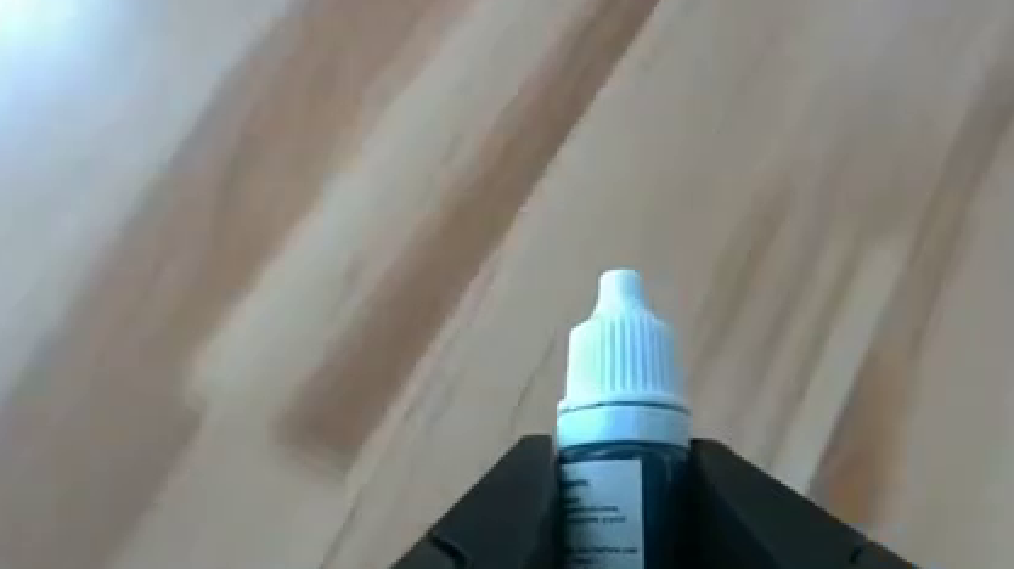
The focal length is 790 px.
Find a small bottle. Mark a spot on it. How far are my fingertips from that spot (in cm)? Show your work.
Where the fingertips would meet: at (634, 483), depth ≈ 11.0 cm
Small bottle: at (623, 421), depth ≈ 10.0 cm
Forward = object depth - fingertip depth = 10.0 - 11.0 = -1.0 cm
Right of the fingertips ≈ -0.2 cm
Down from the fingertips ≈ -0.9 cm
Distance = √(forward² + right² + down²) = √((-1.0)² + (-0.2)² + (-0.9)²) = 1.4 cm
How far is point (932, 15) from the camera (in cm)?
21.8
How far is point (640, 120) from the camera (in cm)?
20.2
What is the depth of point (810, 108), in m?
0.205
